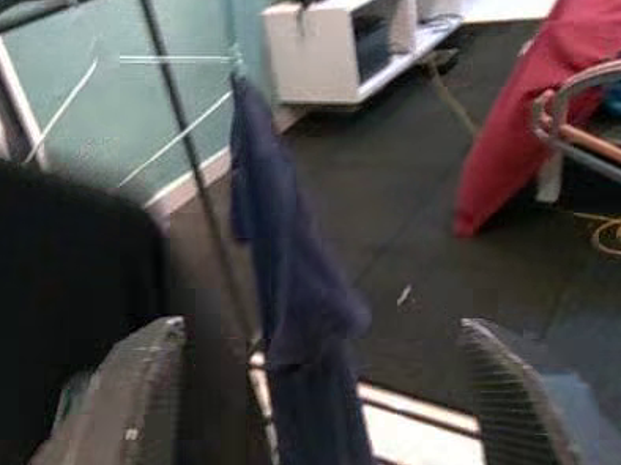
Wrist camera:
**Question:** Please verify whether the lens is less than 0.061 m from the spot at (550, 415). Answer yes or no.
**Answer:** no

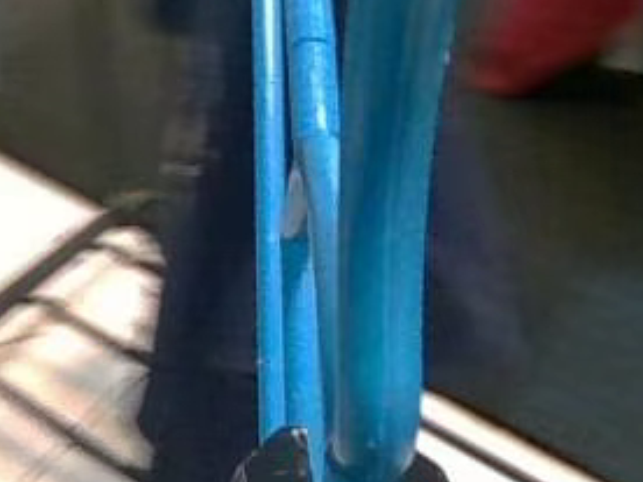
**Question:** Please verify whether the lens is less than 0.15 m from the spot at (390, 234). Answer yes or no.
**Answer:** yes

